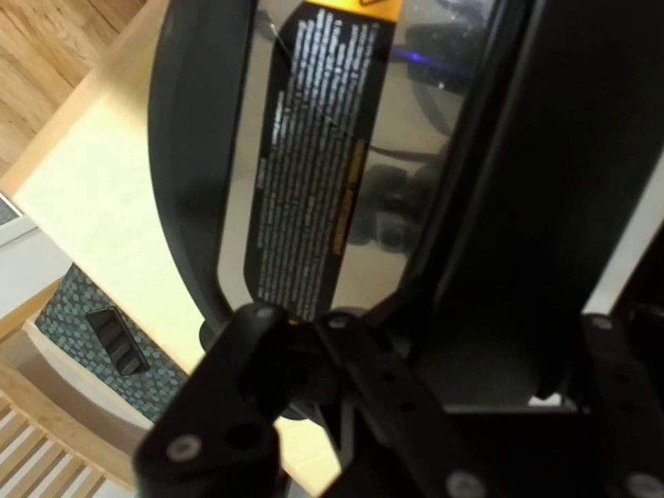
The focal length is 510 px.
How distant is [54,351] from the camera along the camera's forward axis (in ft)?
3.629

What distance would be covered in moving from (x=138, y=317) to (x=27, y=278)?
87.7 centimetres

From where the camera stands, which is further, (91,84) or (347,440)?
(91,84)

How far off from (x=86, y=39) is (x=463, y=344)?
4.712ft

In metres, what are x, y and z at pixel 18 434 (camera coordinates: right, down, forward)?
(-0.619, 0.367, 1.018)

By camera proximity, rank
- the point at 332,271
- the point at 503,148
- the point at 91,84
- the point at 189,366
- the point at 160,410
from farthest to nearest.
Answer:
the point at 160,410, the point at 189,366, the point at 91,84, the point at 332,271, the point at 503,148

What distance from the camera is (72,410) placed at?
109.8 centimetres

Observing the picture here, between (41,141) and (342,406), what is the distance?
515 mm

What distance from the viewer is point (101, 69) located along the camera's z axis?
461 mm

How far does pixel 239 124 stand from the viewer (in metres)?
0.176

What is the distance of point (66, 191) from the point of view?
0.515 m

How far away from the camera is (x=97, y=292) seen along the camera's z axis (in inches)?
37.76

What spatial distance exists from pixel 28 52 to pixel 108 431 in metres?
0.982

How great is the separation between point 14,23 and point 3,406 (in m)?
0.946

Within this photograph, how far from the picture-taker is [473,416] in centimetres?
9.4

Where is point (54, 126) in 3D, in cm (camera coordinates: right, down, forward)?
(-26.8, -11.8, 49.7)

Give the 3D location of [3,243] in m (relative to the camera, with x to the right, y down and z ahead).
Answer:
(-0.824, -0.015, 1.295)

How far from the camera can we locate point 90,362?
1.047m

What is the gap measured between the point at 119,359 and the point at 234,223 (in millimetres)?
938

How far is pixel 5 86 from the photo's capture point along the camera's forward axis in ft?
4.567

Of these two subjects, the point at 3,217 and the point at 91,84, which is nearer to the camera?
the point at 91,84

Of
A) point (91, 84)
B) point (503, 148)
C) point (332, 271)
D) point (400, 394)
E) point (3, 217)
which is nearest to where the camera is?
point (400, 394)

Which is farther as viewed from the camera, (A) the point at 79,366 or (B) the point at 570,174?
(A) the point at 79,366
